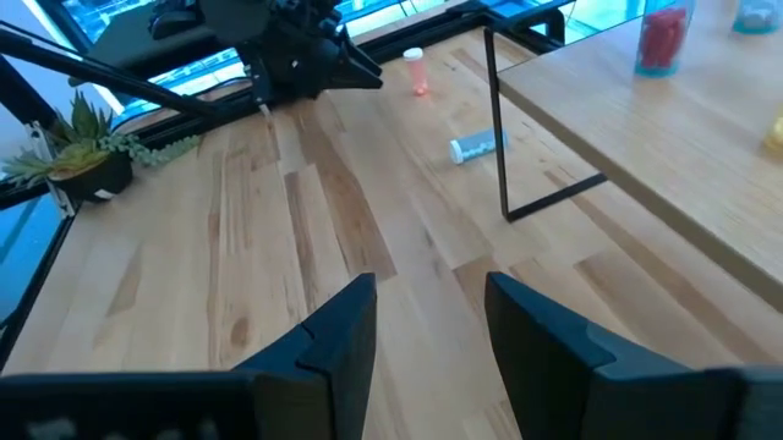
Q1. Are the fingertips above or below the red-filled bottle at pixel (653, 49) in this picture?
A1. Below.

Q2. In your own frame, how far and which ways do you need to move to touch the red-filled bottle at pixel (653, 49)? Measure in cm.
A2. Right 13.7 cm / up 6.9 cm / forward 15.4 cm.

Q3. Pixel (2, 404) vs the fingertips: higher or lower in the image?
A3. Lower.

